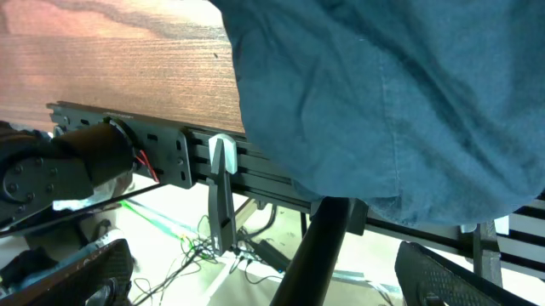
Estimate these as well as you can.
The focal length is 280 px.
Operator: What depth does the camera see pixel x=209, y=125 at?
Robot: Around 28cm
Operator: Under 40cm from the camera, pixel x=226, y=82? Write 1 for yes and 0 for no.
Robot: 1
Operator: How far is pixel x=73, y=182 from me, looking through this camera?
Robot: Around 23cm
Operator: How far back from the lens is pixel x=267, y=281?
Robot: Around 157cm
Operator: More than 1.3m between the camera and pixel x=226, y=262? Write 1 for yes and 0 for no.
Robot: 1
